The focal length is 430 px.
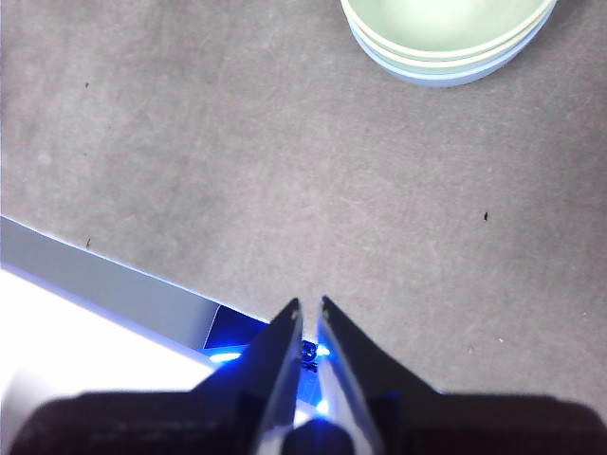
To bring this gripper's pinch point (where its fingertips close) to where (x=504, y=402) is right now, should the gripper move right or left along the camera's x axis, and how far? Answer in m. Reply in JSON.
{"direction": "right", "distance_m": 0.026}

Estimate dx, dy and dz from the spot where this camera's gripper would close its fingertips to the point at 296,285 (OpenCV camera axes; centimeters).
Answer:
(-1.2, 2.2, 20.6)

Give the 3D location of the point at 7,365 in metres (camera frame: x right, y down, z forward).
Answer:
(-0.297, 0.136, 0.418)

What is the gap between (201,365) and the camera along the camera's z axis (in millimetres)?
360

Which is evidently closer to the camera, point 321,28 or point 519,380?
point 519,380

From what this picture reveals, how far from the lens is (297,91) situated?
0.361 m

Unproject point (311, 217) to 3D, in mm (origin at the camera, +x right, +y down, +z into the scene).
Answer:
(0, -7, 343)

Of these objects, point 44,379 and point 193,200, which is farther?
point 44,379

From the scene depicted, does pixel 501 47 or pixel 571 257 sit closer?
pixel 501 47

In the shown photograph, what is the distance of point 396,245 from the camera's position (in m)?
0.321

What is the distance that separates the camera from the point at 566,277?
0.287 meters

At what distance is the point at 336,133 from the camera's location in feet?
1.137

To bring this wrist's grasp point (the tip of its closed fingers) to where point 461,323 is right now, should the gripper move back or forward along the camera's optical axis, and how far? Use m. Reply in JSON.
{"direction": "forward", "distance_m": 0.168}

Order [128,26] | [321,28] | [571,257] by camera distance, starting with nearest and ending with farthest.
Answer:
[571,257] → [321,28] → [128,26]

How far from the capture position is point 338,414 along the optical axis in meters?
0.093

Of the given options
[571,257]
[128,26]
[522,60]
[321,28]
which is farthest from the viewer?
[128,26]

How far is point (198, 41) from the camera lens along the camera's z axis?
1.293 ft

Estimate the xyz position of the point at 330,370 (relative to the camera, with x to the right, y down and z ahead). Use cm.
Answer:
(0.5, 3.4, 10.0)

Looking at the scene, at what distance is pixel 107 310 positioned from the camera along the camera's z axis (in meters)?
0.397

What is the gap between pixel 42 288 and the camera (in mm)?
417

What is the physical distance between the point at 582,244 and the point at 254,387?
28.3 cm

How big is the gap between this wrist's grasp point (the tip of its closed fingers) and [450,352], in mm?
205

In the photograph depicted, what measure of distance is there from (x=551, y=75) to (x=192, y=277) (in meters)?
0.318

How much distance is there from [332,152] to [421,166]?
71mm

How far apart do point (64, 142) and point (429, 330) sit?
0.383m

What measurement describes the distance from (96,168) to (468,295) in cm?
34.9

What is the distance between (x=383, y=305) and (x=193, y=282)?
6.36 inches
